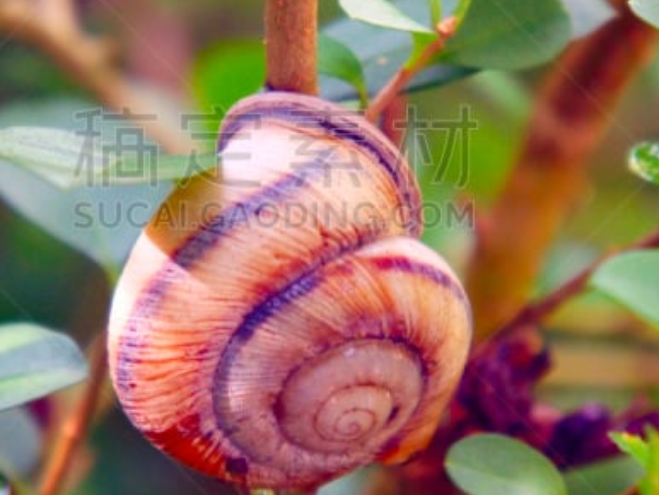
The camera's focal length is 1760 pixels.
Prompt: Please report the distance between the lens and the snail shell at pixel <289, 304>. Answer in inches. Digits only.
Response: 4.1

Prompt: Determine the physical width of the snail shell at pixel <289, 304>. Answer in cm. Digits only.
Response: 2.1

